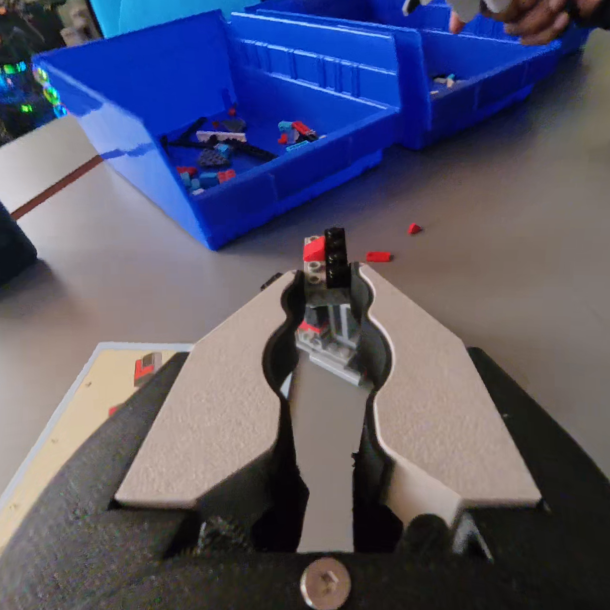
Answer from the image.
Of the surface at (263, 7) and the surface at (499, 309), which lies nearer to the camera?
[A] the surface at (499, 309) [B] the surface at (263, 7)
[A]
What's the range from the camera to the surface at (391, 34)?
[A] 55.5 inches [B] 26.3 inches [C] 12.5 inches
[C]
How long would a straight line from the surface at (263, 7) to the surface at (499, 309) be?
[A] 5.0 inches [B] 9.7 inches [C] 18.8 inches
[C]
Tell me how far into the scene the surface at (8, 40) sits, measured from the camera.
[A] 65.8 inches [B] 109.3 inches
[B]
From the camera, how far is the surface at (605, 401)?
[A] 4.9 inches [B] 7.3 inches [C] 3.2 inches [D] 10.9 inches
[B]
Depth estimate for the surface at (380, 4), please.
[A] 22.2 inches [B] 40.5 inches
[A]
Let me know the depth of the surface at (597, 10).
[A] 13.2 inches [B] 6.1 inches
[A]
